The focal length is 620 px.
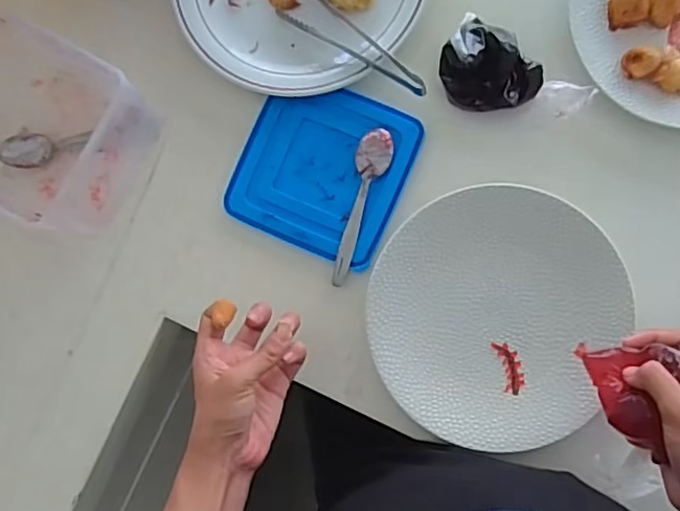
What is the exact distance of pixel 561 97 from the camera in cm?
49.1

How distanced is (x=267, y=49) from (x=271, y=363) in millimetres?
275

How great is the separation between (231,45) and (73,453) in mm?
368

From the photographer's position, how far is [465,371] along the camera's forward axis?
0.484 meters

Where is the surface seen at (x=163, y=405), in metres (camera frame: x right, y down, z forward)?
(-0.163, 0.142, 0.593)

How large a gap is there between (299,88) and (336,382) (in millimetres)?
248

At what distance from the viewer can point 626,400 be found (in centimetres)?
39.6

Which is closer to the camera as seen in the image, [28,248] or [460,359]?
[460,359]

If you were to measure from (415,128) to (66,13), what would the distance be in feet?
1.089

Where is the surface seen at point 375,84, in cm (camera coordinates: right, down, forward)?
(3.1, -14.1, 51.8)

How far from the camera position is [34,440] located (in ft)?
1.782

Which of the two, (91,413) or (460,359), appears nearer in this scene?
(460,359)

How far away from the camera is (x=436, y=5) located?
53.4cm

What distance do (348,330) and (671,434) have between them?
24.8 cm

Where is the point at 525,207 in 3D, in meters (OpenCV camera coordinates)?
(0.149, -0.037, 0.486)

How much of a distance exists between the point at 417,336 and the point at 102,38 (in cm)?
38.3

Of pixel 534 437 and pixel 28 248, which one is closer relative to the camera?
pixel 534 437

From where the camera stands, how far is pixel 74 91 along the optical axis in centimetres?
58.3

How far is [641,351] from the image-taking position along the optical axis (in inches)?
15.99

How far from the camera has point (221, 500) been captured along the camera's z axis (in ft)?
1.296

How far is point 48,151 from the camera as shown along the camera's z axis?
1.843ft
